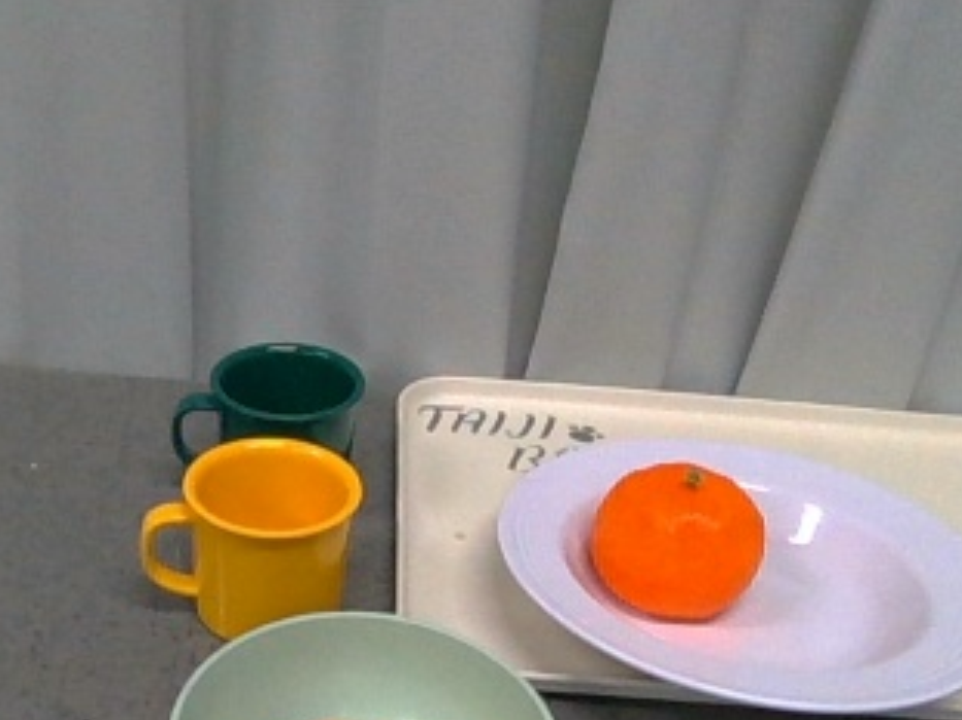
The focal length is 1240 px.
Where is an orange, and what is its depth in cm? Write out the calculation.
Pixel: (678, 536)
Opposite edges: (592, 542), (762, 542)
Apparent span = 762 − 592 = 170 px
Physical span ≈ 7.4 cm
Depth = focal length × physical span / apparent span = 1240 × 7.4 / 170 = 54.0 cm
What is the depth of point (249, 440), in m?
0.56
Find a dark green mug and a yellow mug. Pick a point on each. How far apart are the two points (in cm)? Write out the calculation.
Dark green mug: pixel (301, 390), depth ≈ 64.0 cm
Yellow mug: pixel (267, 505), depth ≈ 56.1 cm
Difference in the image plane ≈ 6.3 cm
Depth difference = 64.0 − 56.1 = 7.9 cm
Straight-line distance = √(difference in the image plane² + depth difference²) = √(6.3² + 7.9²) = 10.1 cm
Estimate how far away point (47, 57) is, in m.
0.66
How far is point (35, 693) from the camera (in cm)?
51.6
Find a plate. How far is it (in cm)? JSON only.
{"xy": [870, 613], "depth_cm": 58.8}
